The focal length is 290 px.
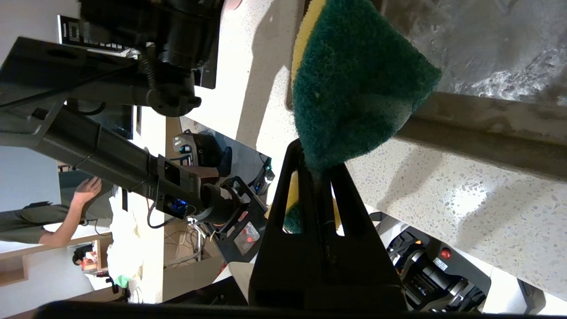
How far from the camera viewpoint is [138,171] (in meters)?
0.48

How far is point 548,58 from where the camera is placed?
1.275ft

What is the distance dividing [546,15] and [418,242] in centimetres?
80.4

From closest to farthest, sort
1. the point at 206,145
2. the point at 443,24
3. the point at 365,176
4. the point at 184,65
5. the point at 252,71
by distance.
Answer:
the point at 184,65
the point at 365,176
the point at 443,24
the point at 252,71
the point at 206,145

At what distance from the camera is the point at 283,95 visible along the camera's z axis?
534 millimetres

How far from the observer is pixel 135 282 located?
64.61 inches

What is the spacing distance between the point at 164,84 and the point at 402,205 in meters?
0.33

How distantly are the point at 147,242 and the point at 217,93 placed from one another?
3.567 feet

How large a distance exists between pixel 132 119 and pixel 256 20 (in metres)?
1.06

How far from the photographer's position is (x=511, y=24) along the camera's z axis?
0.42 m

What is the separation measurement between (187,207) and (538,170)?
543mm

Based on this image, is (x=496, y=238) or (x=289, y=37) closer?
(x=496, y=238)

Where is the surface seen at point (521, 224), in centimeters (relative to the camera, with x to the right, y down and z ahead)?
(22.3, 6.1, 26.4)

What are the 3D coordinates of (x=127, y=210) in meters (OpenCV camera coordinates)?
(-0.884, 0.285, 1.603)

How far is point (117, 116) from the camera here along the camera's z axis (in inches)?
52.77

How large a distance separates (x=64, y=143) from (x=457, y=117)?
0.60 meters

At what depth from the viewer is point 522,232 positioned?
263 mm

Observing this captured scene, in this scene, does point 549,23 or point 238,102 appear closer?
point 549,23

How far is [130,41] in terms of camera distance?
30.1 centimetres

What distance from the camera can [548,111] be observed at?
391mm

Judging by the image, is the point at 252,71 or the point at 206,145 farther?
the point at 206,145

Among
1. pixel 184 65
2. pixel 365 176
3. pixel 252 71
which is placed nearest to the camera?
pixel 184 65

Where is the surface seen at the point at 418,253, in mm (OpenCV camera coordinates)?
(478, 333, 1004)
